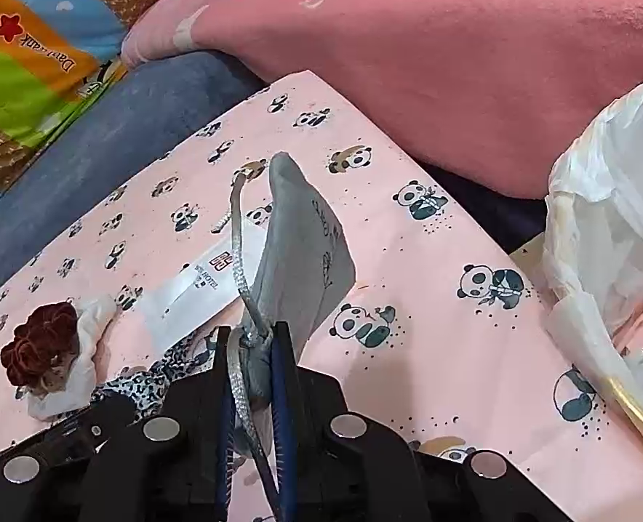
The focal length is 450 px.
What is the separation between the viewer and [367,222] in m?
0.283

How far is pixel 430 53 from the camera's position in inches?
15.92

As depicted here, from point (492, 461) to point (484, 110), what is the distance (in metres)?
0.409

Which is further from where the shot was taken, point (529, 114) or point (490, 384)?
point (529, 114)

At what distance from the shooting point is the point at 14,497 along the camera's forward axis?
0.171 feet

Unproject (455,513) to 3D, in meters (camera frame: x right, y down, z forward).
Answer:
(0.025, 0.044, 0.068)

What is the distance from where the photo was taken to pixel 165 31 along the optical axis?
0.797 metres

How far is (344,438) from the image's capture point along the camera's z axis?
7.8 cm

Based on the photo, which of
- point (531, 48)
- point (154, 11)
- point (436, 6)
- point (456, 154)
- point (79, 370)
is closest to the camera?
point (79, 370)

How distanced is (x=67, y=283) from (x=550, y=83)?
508 mm

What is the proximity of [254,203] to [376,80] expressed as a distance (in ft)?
0.820

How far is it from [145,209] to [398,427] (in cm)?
34.7

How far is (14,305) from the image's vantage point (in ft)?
1.533

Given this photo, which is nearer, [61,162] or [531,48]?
[531,48]

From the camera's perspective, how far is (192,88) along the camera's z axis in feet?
2.368

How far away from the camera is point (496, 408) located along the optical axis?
17.8cm

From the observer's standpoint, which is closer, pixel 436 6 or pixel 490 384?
pixel 490 384

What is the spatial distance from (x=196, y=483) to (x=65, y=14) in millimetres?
1095

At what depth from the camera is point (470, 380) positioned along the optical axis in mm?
191

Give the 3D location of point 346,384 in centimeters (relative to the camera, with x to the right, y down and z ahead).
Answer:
(1.4, 6.2, 22.0)

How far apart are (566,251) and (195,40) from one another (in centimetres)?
74.5

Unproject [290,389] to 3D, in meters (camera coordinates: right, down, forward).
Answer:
(-0.006, 0.027, 0.091)

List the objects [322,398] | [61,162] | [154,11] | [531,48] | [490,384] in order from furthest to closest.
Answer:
[154,11], [61,162], [531,48], [490,384], [322,398]
